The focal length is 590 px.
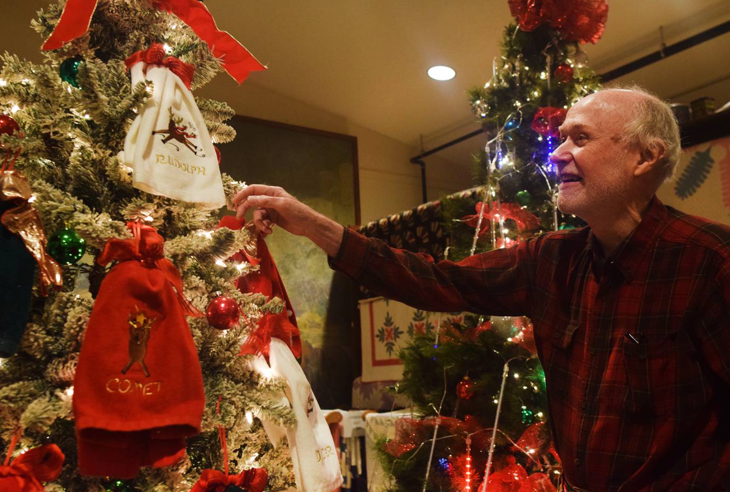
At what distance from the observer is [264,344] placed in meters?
1.38

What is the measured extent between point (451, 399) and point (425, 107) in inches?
123

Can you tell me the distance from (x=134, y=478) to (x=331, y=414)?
212cm

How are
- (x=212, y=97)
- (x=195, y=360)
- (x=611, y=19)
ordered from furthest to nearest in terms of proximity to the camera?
(x=212, y=97)
(x=611, y=19)
(x=195, y=360)

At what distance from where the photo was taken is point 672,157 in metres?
1.38

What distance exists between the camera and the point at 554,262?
1437 millimetres

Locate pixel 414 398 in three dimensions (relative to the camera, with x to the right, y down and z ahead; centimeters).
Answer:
(20, 63, 244)

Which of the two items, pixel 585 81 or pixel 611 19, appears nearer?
pixel 585 81

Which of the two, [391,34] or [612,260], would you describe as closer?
[612,260]

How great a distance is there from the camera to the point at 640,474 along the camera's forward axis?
1.13 m

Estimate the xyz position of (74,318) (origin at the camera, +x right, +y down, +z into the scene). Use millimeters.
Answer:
(-519, 130, 1062)

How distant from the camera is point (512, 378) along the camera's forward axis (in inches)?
86.6

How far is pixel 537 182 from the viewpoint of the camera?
7.92ft

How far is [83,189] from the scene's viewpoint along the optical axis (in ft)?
4.12

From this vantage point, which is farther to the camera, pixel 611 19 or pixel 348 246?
pixel 611 19

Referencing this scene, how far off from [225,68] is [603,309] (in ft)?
3.73

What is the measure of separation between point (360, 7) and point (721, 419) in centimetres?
326

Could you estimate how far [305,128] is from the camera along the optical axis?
4.89m

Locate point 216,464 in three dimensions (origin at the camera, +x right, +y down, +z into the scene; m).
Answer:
(-0.33, 0.48, 1.31)

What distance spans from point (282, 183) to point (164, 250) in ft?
11.5

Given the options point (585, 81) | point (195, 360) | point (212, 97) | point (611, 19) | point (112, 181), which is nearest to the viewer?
point (195, 360)

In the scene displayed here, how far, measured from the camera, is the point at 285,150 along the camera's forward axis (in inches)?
186

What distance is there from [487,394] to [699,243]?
1.21 m
